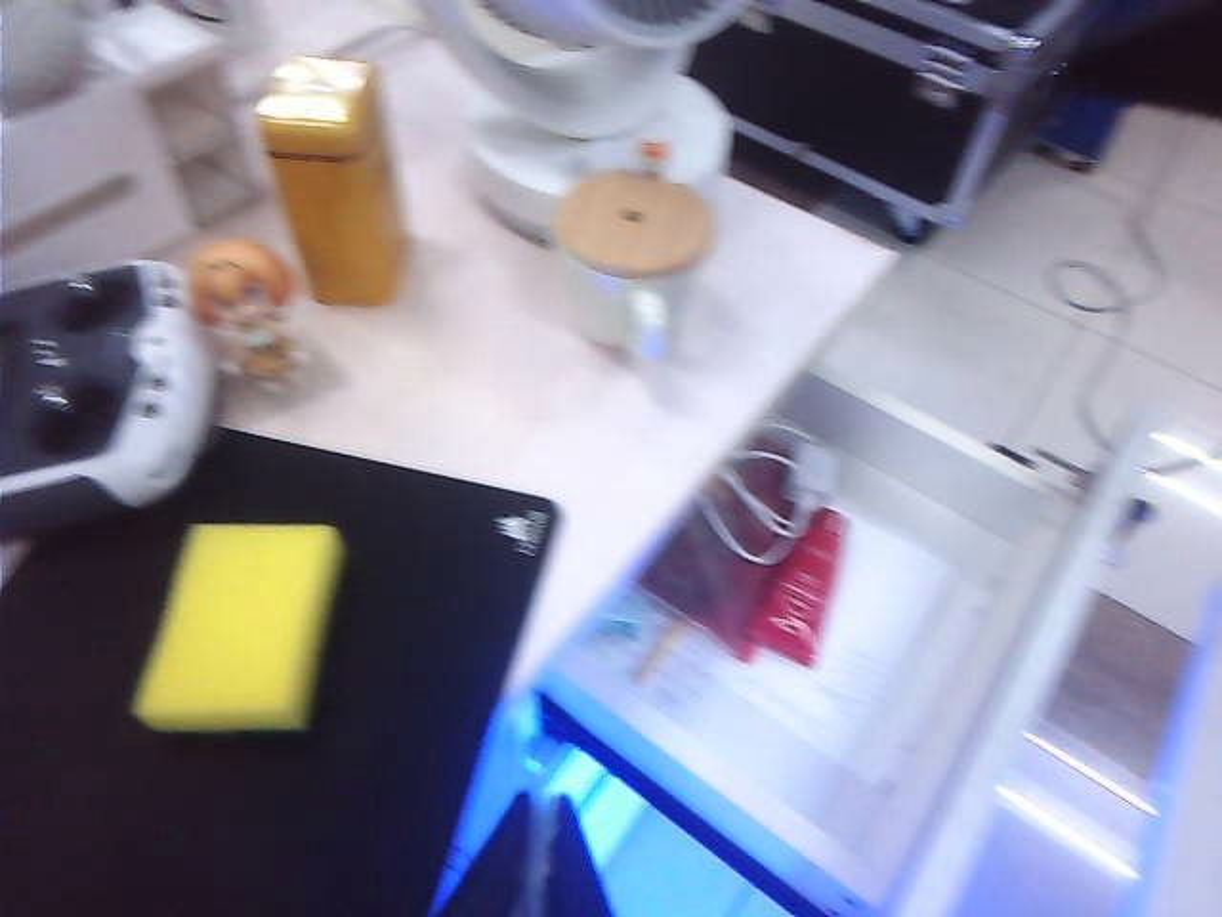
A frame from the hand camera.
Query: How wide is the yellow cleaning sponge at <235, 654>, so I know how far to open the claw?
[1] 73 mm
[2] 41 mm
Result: 1
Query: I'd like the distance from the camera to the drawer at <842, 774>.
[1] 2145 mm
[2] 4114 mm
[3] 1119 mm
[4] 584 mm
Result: 4
